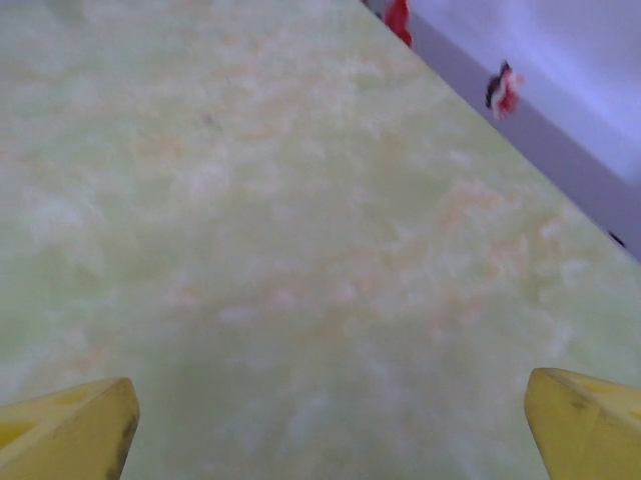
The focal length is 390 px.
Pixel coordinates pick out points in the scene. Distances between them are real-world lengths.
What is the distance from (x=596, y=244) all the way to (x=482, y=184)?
71mm

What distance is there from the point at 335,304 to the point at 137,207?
11.8 centimetres

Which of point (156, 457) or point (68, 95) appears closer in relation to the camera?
point (156, 457)

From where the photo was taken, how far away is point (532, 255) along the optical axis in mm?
210

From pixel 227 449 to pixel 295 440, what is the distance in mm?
25

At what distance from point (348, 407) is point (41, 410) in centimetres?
10.8

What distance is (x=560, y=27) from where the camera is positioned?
0.926 ft

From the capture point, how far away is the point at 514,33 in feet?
1.040

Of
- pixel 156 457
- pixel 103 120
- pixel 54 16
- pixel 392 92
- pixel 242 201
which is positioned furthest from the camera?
pixel 54 16

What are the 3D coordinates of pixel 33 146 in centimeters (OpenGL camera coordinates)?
(-17.3, 5.6, -23.0)

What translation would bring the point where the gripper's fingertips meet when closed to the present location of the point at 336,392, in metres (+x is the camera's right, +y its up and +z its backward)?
(0.003, -0.025, -0.065)

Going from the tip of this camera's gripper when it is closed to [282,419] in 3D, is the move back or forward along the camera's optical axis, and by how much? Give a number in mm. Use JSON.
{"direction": "forward", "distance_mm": 57}

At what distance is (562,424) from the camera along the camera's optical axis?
8.0 centimetres

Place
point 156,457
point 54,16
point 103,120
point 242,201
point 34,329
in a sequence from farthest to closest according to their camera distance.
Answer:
point 54,16 → point 103,120 → point 242,201 → point 34,329 → point 156,457

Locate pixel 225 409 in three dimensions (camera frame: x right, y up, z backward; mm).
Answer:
(-38, -65, -150)

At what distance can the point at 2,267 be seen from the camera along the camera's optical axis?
0.590ft

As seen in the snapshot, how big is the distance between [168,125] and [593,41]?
0.293 metres

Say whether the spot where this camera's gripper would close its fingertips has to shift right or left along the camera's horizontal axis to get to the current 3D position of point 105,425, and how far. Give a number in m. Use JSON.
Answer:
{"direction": "left", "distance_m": 0.048}

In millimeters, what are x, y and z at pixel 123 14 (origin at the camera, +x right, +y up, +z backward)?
(-177, 201, -342)

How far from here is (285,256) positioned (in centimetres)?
19.7

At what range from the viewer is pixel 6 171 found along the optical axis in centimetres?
21.7

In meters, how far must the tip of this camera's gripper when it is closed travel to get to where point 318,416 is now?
0.067

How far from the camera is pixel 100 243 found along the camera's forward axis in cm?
19.2

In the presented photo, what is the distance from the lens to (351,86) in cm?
29.8

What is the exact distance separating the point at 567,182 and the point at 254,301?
27.2 centimetres

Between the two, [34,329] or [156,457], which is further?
[34,329]

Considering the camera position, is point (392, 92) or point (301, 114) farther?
point (392, 92)
